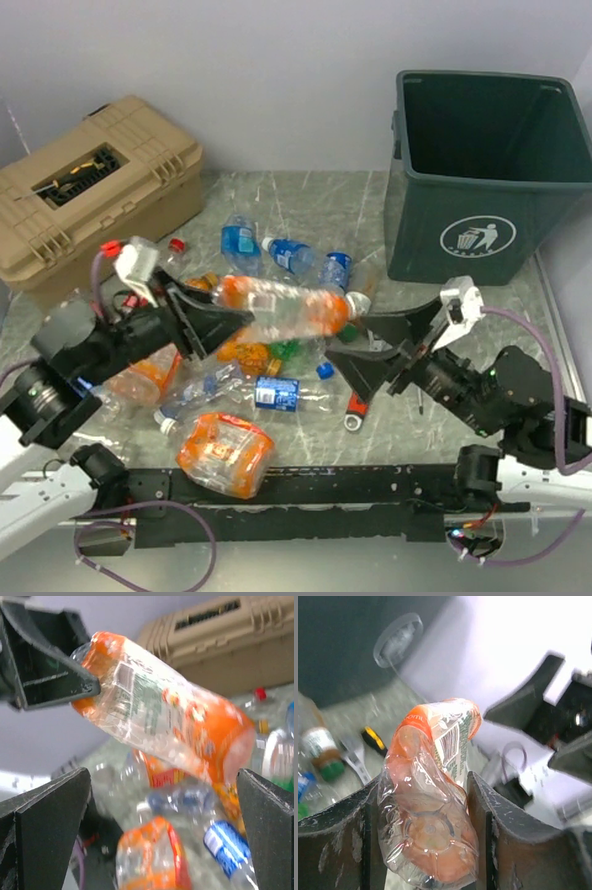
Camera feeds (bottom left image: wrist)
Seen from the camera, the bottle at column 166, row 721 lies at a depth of 20 cm.
